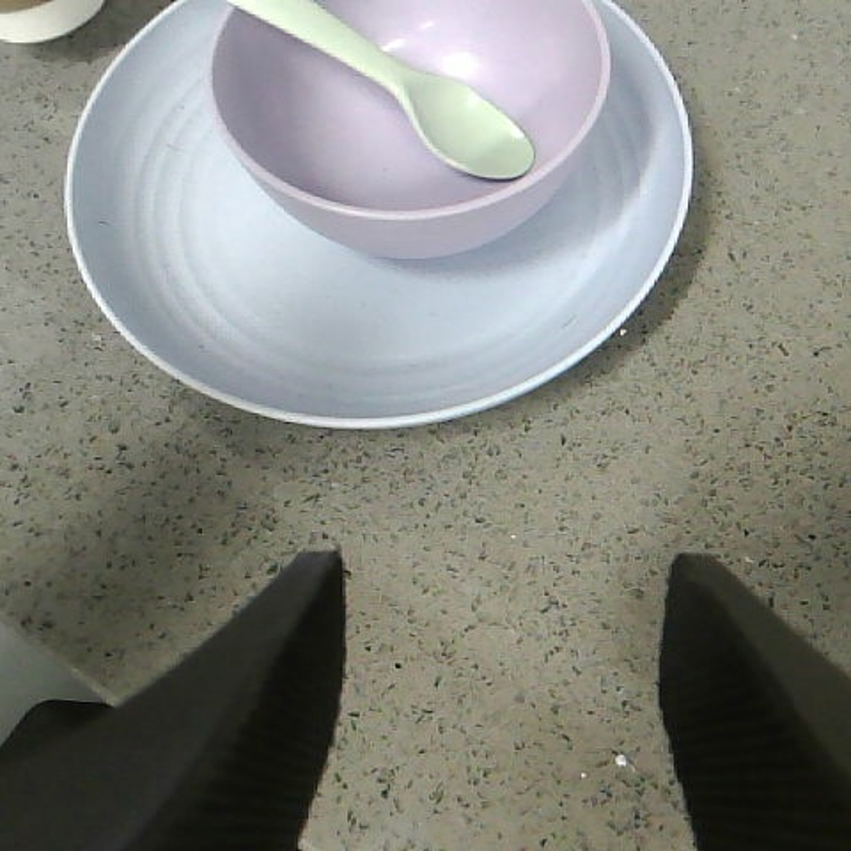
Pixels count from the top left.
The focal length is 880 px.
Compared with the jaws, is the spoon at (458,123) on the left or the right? The spoon at (458,123) lies to the gripper's left.
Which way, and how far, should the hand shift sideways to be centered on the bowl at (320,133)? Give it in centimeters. Relative to the jaws, the side-to-side position of the bowl at (320,133) is 6.8cm to the left.
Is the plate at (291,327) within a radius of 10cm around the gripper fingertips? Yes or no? no
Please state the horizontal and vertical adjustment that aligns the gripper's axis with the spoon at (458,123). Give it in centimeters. To center the spoon at (458,123) on the tool axis, the gripper moves 1.7cm to the left and 4.8cm up.
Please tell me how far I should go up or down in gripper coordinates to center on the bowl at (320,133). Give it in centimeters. For the arm to point straight at the bowl at (320,133), its up/down shift in the gripper frame is 4.5cm up.
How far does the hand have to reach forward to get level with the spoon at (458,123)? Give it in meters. Counting only the direction the gripper points, the spoon at (458,123) is ahead of the jaw tips by 0.252m.
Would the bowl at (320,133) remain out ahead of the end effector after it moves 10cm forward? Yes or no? yes
